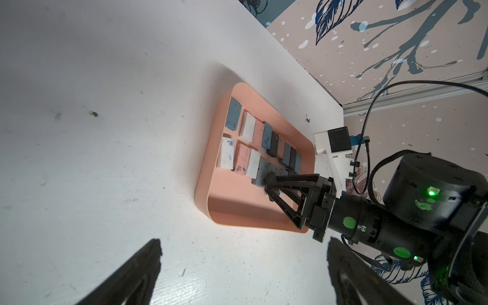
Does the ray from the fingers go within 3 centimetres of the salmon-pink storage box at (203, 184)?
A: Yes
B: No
B
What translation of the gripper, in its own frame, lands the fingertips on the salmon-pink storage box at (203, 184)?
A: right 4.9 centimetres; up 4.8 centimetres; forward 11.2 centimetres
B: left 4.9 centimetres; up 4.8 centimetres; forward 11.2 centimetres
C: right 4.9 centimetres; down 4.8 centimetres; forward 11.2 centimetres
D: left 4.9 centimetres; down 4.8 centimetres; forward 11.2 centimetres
D
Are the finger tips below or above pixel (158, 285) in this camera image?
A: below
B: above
B
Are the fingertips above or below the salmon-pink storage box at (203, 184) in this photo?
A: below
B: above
A
